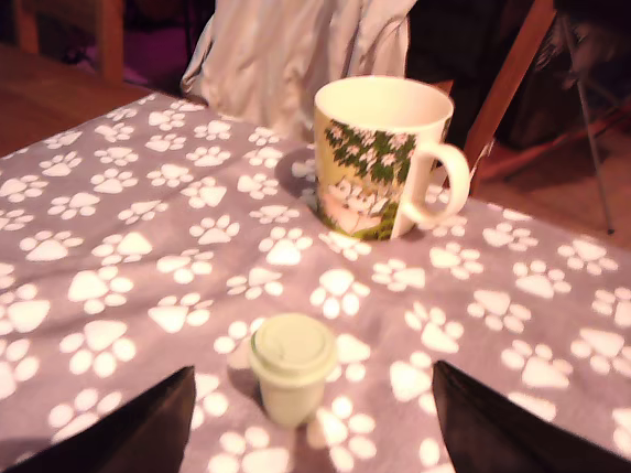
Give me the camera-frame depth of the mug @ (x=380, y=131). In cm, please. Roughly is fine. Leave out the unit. 27
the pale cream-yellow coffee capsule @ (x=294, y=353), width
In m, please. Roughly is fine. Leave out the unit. 0.03
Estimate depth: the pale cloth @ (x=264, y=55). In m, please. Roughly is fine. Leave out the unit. 0.60
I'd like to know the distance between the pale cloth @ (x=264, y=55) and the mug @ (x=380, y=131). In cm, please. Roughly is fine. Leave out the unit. 38
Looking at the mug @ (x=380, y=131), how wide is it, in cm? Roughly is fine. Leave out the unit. 9
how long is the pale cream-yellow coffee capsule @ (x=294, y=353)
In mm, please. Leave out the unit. 46
